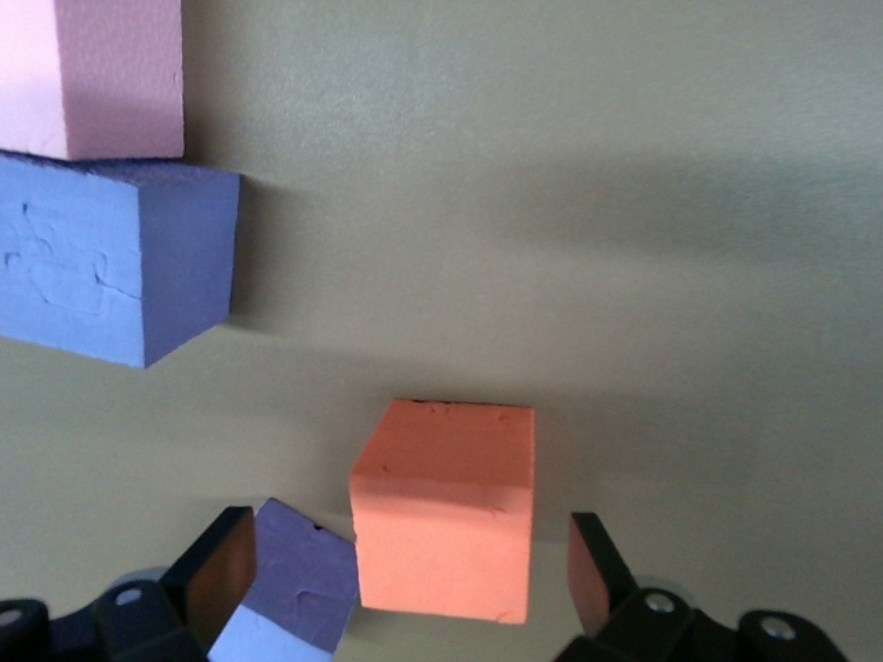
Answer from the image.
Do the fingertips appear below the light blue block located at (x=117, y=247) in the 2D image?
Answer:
Yes.
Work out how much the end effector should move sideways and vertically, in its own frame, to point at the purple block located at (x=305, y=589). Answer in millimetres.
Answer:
It's 51 millimetres to the left and 54 millimetres down.
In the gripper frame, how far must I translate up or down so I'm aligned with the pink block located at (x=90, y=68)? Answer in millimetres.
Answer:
The up/down offset of the pink block located at (x=90, y=68) from the tool axis, in the tool frame, is 143 millimetres up.
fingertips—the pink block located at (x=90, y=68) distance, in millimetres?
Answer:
My estimate: 173 millimetres.
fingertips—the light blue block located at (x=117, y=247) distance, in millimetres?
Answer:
My estimate: 128 millimetres.
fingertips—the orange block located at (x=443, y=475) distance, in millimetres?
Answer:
My estimate: 24 millimetres.
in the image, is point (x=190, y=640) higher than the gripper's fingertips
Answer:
No.
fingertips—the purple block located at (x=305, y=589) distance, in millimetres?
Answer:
My estimate: 99 millimetres.
